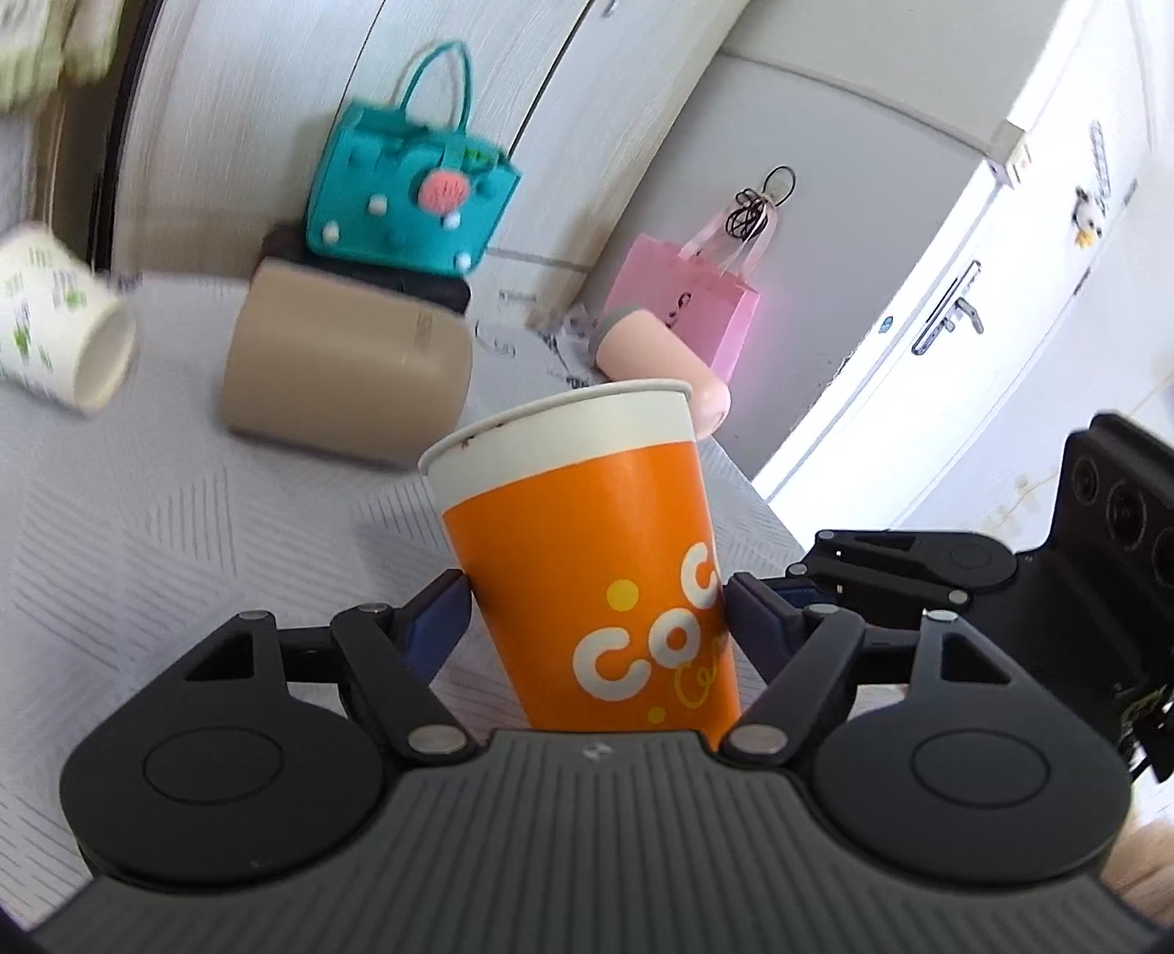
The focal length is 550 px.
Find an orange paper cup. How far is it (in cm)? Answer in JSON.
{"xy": [594, 558], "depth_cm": 12.4}
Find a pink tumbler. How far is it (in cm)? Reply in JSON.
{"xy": [661, 360], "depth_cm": 40.3}
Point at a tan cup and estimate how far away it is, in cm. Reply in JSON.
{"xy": [345, 390], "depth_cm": 20.2}
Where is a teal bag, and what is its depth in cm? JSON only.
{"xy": [410, 197], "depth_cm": 69.4}
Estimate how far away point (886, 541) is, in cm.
19.9
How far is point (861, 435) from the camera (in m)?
1.017
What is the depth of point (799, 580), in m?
0.189
